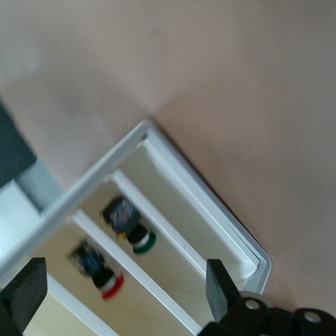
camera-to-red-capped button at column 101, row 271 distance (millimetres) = 348
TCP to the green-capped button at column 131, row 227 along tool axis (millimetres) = 183
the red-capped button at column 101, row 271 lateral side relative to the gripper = left
